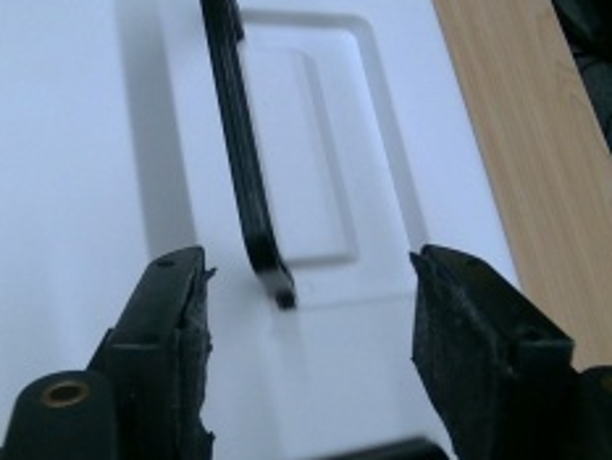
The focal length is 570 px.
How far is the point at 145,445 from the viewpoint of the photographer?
0.233 feet

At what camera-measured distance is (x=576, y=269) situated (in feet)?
1.356

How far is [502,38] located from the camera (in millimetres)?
466

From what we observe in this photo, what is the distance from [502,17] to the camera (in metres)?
0.475

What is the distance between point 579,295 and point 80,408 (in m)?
0.405

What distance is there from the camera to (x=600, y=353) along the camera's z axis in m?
0.396

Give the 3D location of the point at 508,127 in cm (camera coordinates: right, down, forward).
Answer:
(14.8, -7.5, 43.6)

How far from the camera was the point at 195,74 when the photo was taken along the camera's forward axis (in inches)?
8.03

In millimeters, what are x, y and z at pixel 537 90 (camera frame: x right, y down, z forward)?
(178, -107, 460)

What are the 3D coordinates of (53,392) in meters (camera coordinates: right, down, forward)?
(-0.030, 0.019, 0.065)

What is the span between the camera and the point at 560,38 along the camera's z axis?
0.491 metres

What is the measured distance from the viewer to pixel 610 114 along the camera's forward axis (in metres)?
1.425

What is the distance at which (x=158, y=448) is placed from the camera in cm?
7.1
